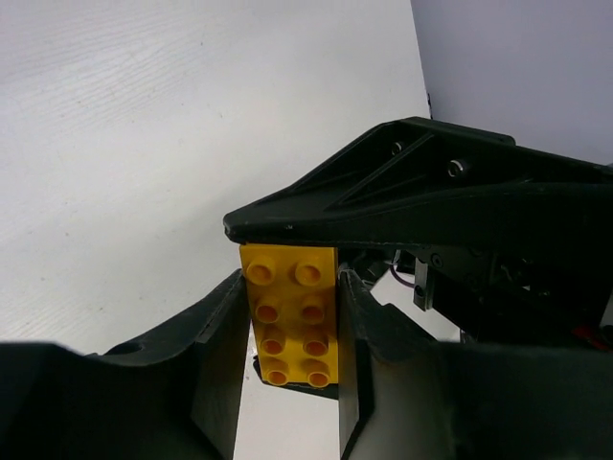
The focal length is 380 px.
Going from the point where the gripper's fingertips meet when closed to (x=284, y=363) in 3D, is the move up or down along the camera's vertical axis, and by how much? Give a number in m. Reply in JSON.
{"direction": "down", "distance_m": 0.033}

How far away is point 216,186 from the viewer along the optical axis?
393 millimetres

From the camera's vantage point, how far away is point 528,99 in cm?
59.6

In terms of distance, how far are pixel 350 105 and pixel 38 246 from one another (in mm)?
401

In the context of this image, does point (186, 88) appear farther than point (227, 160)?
No

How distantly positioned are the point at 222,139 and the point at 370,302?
12.75 inches

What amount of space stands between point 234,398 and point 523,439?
0.322ft

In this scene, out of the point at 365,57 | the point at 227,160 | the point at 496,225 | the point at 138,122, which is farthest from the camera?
the point at 365,57

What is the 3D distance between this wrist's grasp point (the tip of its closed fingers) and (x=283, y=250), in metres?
0.026

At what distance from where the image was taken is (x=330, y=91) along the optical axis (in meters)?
0.488

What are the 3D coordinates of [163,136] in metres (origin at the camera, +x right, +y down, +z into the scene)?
(-0.130, -0.092, 0.347)

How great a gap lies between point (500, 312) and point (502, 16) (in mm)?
594

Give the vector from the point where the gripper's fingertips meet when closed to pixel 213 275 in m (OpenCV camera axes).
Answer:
(-0.092, 0.026, 0.257)

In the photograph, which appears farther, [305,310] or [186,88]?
[186,88]

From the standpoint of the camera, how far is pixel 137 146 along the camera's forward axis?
33.2 cm

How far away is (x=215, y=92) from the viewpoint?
14.81 inches

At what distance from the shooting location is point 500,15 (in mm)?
557

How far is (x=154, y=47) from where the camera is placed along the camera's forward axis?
0.329 m

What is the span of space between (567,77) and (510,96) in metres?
0.080

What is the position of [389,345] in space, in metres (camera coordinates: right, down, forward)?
(0.018, 0.022, 0.077)

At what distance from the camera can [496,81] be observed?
612 millimetres

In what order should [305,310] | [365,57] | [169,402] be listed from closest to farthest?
1. [169,402]
2. [305,310]
3. [365,57]

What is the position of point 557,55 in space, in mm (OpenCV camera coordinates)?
(372, -263, 539)

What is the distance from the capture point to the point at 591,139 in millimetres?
571

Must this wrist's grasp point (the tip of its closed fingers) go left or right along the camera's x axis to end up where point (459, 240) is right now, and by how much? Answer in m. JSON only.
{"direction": "right", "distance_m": 0.051}

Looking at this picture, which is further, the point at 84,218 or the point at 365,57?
the point at 365,57

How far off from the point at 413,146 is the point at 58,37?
29.2 centimetres
